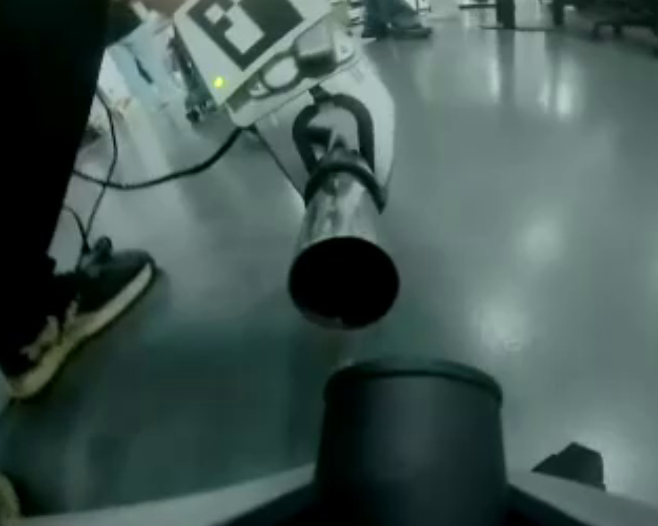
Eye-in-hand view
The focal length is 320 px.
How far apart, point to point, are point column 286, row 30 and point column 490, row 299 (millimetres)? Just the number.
274
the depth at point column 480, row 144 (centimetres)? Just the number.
49.3
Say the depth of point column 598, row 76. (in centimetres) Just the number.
67.1
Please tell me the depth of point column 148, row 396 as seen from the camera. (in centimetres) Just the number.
33.1
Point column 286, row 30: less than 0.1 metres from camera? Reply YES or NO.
NO.
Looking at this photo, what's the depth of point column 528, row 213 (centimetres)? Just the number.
33.8
